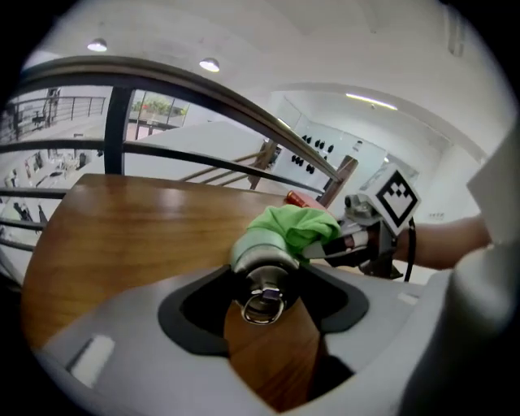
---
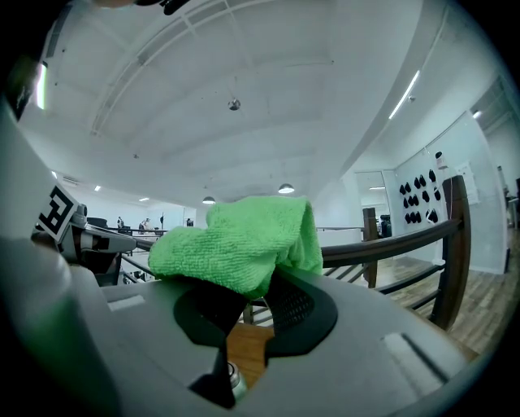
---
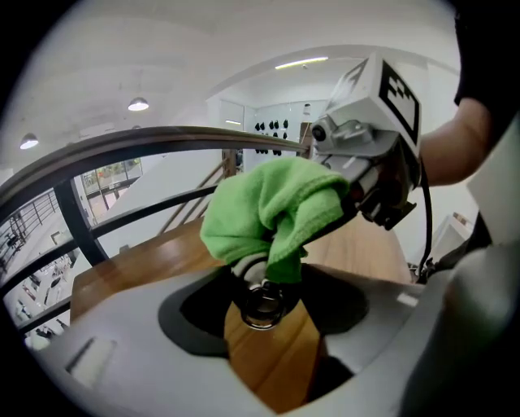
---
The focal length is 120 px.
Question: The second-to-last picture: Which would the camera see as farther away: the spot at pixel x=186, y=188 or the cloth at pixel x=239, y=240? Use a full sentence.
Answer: Out of the spot at pixel x=186, y=188 and the cloth at pixel x=239, y=240, the one further from the camera is the spot at pixel x=186, y=188.

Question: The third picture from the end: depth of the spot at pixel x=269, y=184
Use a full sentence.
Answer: The spot at pixel x=269, y=184 is at a depth of 3.47 metres.

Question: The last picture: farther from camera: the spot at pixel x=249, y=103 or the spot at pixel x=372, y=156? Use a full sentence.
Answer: From the camera's viewpoint, the farther of the spot at pixel x=249, y=103 and the spot at pixel x=372, y=156 is the spot at pixel x=249, y=103.

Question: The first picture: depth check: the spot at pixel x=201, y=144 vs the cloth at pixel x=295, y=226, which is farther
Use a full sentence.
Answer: Of the spot at pixel x=201, y=144 and the cloth at pixel x=295, y=226, the one farther from the camera is the spot at pixel x=201, y=144.

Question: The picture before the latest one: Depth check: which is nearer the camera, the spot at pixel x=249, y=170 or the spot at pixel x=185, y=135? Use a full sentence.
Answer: Weighing the spot at pixel x=249, y=170 against the spot at pixel x=185, y=135 for camera distance, the nearer is the spot at pixel x=185, y=135.

